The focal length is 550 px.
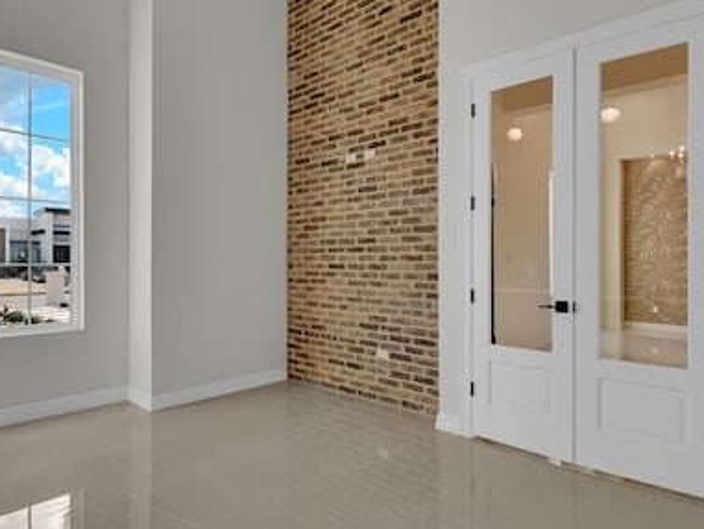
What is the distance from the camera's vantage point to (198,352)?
15.6ft

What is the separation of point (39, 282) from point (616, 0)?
4387mm

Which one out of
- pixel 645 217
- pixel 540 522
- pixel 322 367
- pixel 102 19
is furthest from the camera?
pixel 322 367

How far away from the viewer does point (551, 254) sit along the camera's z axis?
12.2 feet

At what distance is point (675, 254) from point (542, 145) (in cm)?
100

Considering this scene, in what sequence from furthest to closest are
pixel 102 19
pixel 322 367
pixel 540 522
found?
pixel 322 367, pixel 102 19, pixel 540 522

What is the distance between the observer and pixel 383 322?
485cm

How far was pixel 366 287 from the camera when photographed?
4978mm

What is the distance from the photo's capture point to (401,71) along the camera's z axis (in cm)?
466

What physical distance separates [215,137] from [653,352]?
366cm

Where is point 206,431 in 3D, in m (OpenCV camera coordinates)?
(-1.07, 1.22, 3.91)

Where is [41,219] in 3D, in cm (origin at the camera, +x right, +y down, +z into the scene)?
(-249, -36, 412)

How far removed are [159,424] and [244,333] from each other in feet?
4.42

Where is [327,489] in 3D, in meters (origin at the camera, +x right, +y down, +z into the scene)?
(-0.15, 1.23, 3.06)

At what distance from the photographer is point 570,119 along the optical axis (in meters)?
3.63

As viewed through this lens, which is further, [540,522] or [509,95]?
[509,95]

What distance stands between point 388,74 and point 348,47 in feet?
1.95

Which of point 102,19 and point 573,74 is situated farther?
point 102,19

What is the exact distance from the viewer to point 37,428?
3.80 meters

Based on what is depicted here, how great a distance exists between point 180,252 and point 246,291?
2.76ft

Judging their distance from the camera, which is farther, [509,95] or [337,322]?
[337,322]

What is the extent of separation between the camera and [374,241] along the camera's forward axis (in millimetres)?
4901

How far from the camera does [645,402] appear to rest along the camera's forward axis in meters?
3.37
